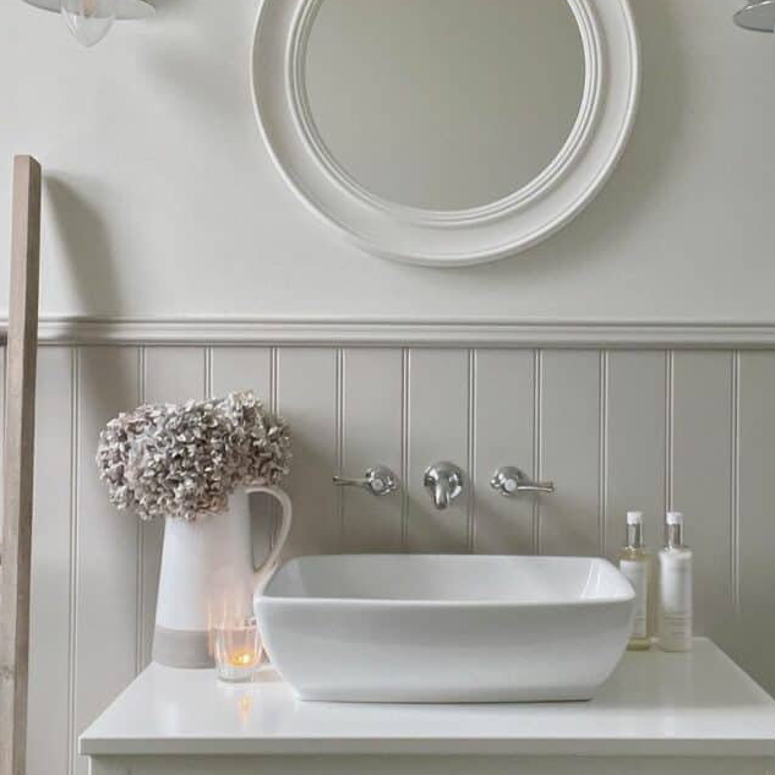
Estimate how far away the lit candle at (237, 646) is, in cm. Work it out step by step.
Endpoints: (236, 619), (236, 682)
Physical size ≈ 8.0 cm
Size in pixels = 682 − 619 = 63 px
Focal length ≈ 1130 px
Depth = focal length × physical size / size in pixels = 1130 × 8.0 / 63 = 143.5 cm
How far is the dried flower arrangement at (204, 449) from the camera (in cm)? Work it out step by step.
Endpoints: (97, 469), (289, 443)
Physical size ≈ 26.1 cm
Size in pixels = √((289 − 97)² + (469 − 443)²) = 194 px
Depth = focal length × physical size / size in pixels = 1130 × 26.1 / 194 = 152.0 cm
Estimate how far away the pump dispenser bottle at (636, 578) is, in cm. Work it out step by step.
Endpoints: (633, 511), (635, 648)
Physical size ≈ 19.1 cm
Size in pixels = √((635 − 633)² + (648 − 511)²) = 137 px
Depth = focal length × physical size / size in pixels = 1130 × 19.1 / 137 = 157.5 cm
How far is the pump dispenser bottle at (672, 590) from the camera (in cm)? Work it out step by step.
Endpoints: (675, 511), (674, 651)
Physical size ≈ 19.3 cm
Size in pixels = √((675 − 674)² + (651 − 511)²) = 140 px
Depth = focal length × physical size / size in pixels = 1130 × 19.3 / 140 = 155.8 cm
